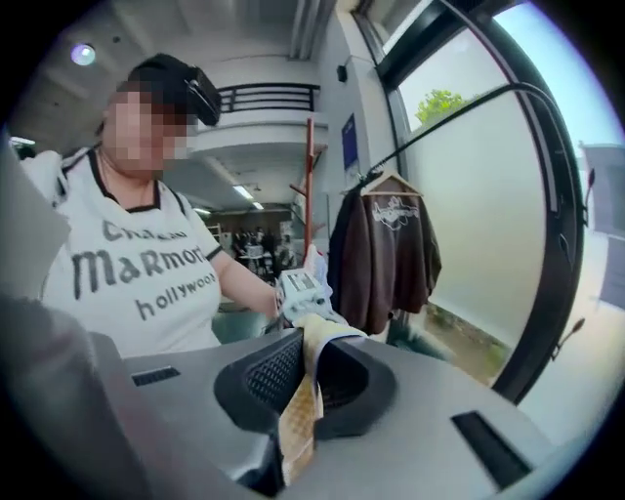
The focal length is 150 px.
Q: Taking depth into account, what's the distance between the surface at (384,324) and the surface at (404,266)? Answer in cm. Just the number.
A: 34.1
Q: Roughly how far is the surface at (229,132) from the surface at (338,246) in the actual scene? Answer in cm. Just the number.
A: 223.8
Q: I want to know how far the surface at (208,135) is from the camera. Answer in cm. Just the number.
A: 149.6
